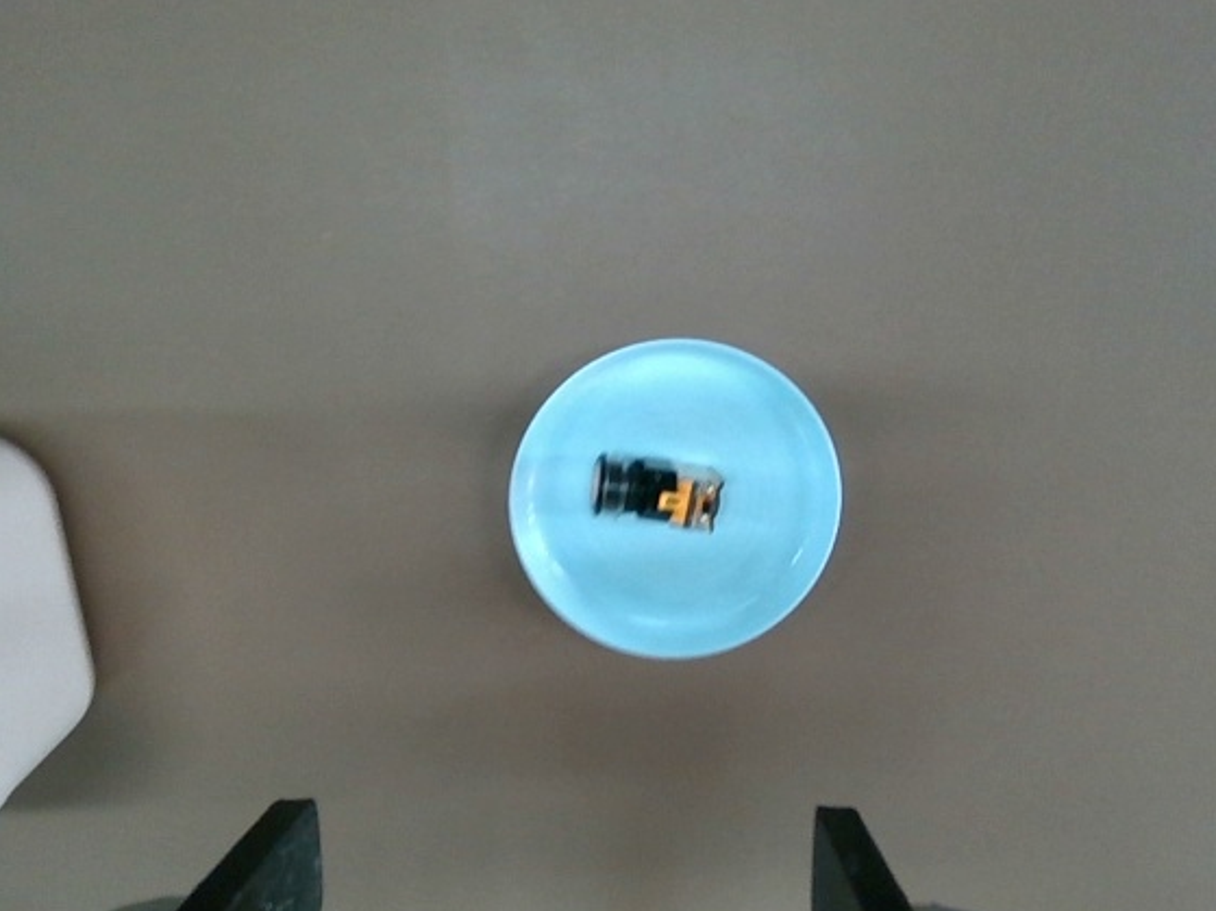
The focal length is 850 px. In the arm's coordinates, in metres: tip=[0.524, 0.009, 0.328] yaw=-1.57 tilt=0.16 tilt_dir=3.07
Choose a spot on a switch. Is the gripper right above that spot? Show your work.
Switch: at (658, 496)
Spot straight below the gripper: (609, 481)
Offset right in the picture: about 0.026 m
Offset up in the picture: about -0.008 m
Picture right, in the arm's axes = (cos(yaw), sin(yaw)) = (cos(-1.57), sin(-1.57)) = (0.001, -1.000)
Picture up, in the arm's axes = (-sin(yaw), cos(yaw)) = (1.000, 0.001)
Move = offset right * picture right + offset up * picture up = 0.026 * (0.001, -1.000) + (-0.008) * (1.000, 0.001) = (-0.008, -0.026) m
Goal = tip + move = (0.524, 0.009) + (-0.008, -0.026) = (0.516, -0.017) m
Length of the move = sqrt((-0.008)^2 + (-0.026)^2) = 0.027 m
Lined up (within 0.02 m)? 0.027 >= 0.02, so no
